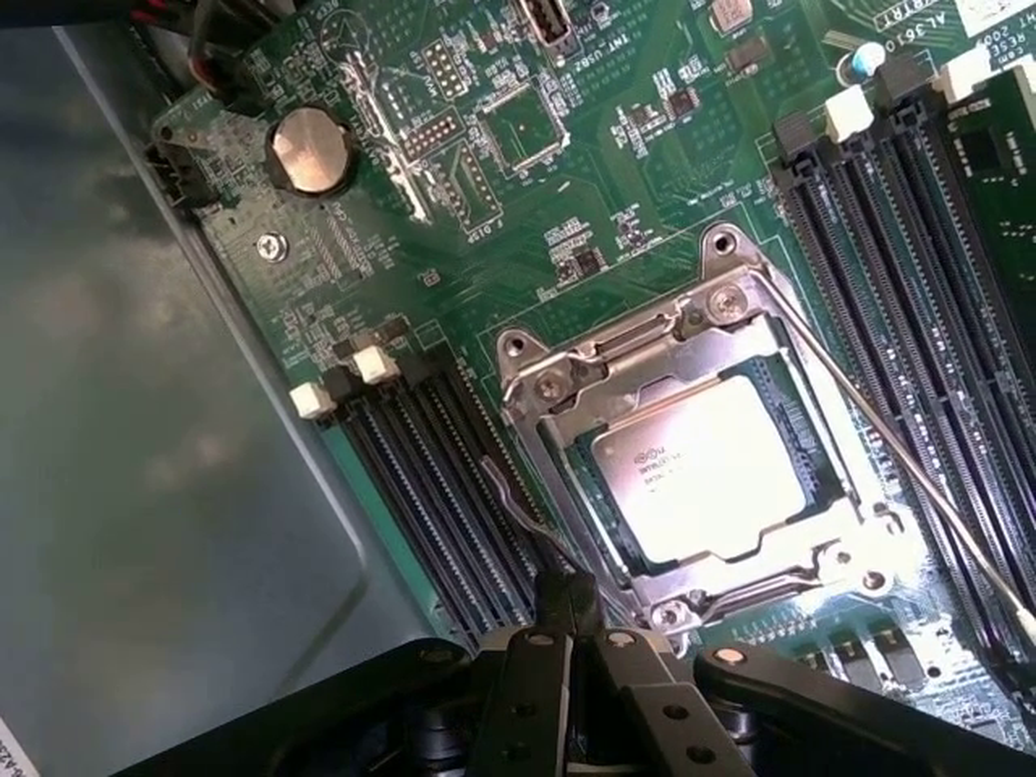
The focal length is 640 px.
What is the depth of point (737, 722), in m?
0.093
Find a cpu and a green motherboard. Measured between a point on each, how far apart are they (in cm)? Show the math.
Cpu: pixel (711, 470), depth ≈ 15.6 cm
Green motherboard: pixel (632, 212), depth ≈ 15.2 cm
Difference in the image plane ≈ 6.5 cm
Depth difference = 15.6 - 15.2 = 0.4 cm
Straight-line distance = √(difference in the image plane² + depth difference²) = √(6.5² + 0.4²) = 6.5 cm
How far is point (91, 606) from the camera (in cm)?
10.7
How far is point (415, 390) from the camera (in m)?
0.168
